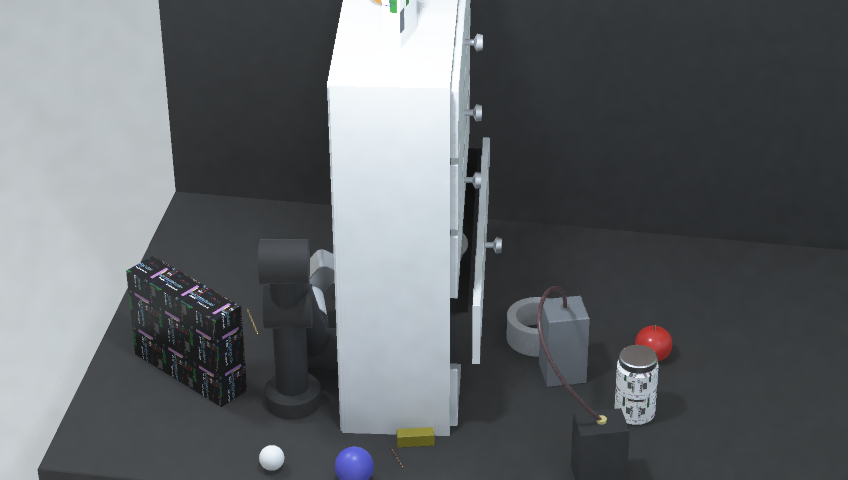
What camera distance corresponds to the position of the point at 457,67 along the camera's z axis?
2993mm

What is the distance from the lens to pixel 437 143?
9.754 ft

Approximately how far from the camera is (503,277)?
365.0cm

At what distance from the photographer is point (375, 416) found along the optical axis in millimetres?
3269

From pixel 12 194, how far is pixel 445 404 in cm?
209.7

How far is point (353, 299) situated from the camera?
3140 mm

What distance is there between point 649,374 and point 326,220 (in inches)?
32.30

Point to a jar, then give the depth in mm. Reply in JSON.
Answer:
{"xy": [637, 384], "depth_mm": 3249}

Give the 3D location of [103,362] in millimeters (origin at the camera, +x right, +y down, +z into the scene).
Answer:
(-545, 208, 3451)

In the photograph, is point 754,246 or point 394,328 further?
point 754,246

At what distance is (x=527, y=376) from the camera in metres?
3.411

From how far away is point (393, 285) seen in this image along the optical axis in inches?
122.88

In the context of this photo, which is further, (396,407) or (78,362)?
(78,362)

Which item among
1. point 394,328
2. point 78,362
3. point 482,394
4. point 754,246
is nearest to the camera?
point 394,328

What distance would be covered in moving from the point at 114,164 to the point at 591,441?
2321 millimetres

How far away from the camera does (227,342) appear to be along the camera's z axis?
329.4cm

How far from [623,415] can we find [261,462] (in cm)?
57.3

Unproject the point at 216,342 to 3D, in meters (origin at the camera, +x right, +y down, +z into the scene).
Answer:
(-0.334, 0.165, 3.273)
